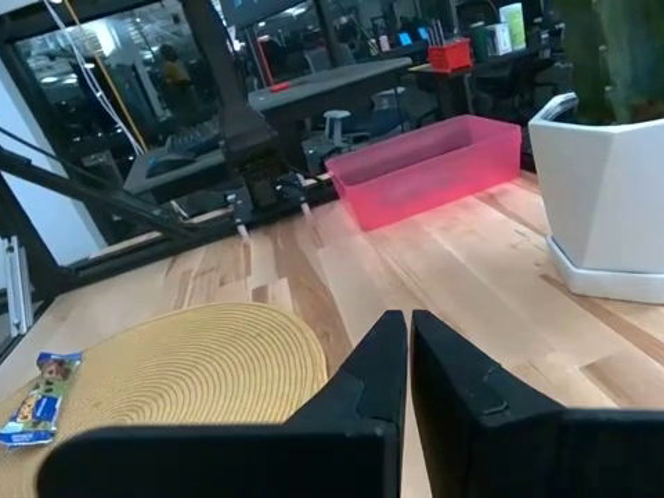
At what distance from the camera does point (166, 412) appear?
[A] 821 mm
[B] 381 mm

[B] 381 mm

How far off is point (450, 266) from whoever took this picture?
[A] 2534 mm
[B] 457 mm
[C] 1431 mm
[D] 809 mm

[B] 457 mm

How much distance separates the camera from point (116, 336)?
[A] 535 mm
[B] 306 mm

[A] 535 mm

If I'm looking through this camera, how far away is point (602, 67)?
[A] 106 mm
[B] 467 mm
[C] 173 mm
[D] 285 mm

[D] 285 mm

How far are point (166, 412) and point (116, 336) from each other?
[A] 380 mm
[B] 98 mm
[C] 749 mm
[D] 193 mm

[D] 193 mm

